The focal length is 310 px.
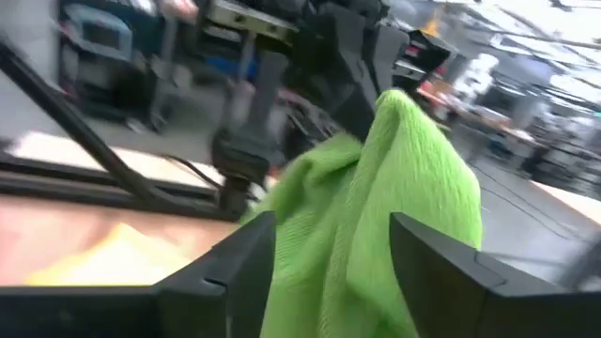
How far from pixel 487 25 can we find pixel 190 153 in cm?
429.5

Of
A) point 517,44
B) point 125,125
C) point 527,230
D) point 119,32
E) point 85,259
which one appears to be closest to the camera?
point 85,259

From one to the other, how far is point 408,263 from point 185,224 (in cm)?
45.4

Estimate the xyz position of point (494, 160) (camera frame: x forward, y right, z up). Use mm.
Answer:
(4490, 2843, 154)

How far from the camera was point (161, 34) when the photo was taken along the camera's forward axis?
6.922 ft

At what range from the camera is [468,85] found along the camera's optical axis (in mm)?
3330

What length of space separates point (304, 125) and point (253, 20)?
2112mm

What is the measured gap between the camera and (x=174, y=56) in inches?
90.96

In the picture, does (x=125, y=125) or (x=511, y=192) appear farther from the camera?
(x=511, y=192)

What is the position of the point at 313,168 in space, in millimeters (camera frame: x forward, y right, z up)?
(168, 6, 1)

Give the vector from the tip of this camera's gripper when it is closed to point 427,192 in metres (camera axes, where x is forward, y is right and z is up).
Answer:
(0.005, 0.037, 0.010)

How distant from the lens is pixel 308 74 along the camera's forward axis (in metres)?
0.193

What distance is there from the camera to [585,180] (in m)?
3.971

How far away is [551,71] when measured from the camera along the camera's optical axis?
12.850ft

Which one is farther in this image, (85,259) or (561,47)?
(561,47)

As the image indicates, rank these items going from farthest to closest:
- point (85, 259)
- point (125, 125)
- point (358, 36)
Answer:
point (125, 125), point (85, 259), point (358, 36)

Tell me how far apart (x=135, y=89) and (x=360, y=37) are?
2518 millimetres

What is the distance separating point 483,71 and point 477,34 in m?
1.425

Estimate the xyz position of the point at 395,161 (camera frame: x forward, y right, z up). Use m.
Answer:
(0.123, 0.037, 0.003)

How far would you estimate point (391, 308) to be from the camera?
113 millimetres

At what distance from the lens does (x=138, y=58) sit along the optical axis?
2.161 m

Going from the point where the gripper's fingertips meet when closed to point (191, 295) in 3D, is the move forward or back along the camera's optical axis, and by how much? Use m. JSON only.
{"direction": "back", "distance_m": 0.061}

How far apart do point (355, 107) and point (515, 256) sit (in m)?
3.350

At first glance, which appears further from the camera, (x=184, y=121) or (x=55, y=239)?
(x=184, y=121)

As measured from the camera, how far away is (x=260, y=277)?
88 mm

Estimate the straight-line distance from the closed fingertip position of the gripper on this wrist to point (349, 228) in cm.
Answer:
2.5

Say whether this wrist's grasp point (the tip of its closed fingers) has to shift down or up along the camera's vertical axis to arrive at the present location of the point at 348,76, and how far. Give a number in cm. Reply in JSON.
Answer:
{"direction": "up", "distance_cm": 7.1}
